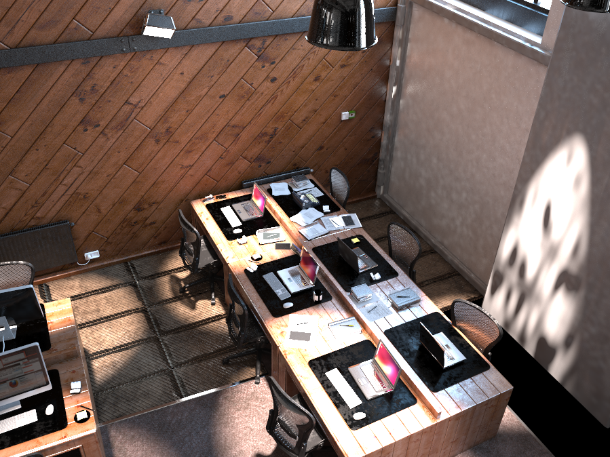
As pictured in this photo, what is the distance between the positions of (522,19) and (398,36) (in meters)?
1.94

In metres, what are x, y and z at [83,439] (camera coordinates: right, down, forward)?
(-1.82, 1.72, 4.98)

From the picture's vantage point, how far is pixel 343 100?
8.10 metres

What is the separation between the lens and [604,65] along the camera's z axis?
4.91 metres

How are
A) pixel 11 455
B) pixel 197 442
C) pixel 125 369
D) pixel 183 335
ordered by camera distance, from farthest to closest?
pixel 183 335, pixel 125 369, pixel 197 442, pixel 11 455

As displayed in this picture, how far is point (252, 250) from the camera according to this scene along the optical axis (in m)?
6.97

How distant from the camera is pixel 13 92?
6194 mm

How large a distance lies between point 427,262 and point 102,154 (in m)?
4.34

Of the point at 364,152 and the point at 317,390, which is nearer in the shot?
the point at 317,390

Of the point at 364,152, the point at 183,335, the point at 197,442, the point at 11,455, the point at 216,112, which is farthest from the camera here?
the point at 364,152

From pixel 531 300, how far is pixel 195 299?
387cm

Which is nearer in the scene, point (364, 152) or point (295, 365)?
point (295, 365)

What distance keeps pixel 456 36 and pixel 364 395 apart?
4.23m

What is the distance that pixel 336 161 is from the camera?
8638mm

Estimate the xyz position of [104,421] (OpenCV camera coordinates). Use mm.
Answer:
(-1948, 1880, 5914)

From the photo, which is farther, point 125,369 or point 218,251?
point 218,251

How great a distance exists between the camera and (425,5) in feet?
23.7

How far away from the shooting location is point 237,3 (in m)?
6.72

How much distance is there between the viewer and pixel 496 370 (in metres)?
5.61

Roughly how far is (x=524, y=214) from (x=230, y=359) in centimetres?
349

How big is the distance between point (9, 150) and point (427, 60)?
4.98 m

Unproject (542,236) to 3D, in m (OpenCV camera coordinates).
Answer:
(2.39, 0.09, 6.01)

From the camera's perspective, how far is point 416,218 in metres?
8.63
